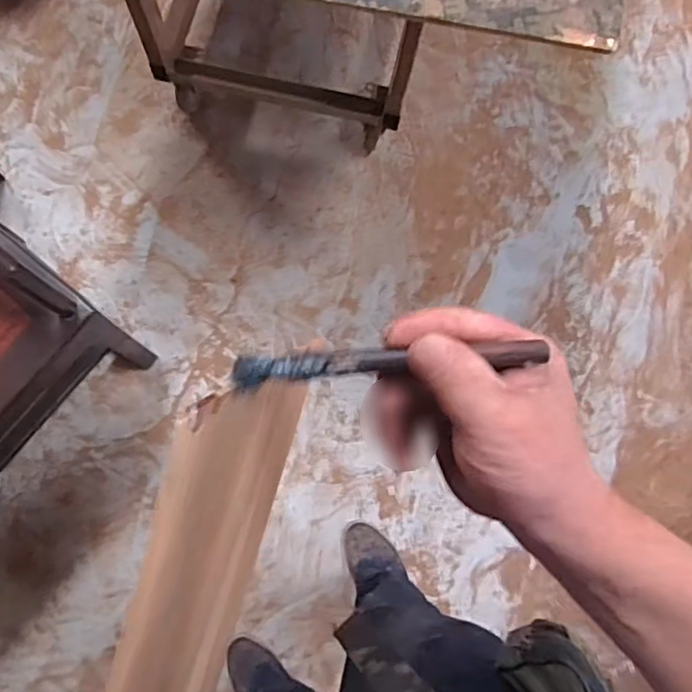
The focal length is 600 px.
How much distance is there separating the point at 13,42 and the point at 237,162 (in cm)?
72.1

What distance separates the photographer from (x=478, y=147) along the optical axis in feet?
4.762

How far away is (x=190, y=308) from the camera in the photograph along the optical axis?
1.343 metres

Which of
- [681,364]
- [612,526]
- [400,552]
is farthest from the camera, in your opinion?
[681,364]

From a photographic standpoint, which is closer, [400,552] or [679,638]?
[679,638]

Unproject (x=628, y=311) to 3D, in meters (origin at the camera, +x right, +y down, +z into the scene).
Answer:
(0.625, -0.088, 1.426)

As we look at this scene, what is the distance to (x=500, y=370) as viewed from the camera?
276 mm

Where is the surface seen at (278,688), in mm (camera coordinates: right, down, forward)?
(-134, 629, 1196)

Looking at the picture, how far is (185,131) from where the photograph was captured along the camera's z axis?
142.4cm

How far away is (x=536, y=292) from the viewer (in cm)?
142.6

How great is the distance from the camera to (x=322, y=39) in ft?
4.755

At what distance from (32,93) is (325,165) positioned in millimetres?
793

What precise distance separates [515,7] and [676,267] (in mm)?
988

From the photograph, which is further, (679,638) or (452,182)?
(452,182)

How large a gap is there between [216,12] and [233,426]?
1452 mm

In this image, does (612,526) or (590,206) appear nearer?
(612,526)

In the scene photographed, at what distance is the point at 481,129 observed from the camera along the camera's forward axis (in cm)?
145.9

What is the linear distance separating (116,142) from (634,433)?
1361 mm

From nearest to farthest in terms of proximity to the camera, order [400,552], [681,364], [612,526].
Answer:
[612,526] < [400,552] < [681,364]

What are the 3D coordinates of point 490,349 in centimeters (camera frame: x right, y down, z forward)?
(6.2, 0.0, 27.4)

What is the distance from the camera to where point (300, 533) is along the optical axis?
1.272 m

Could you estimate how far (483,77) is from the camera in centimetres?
148.5

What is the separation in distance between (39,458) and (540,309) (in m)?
1.164
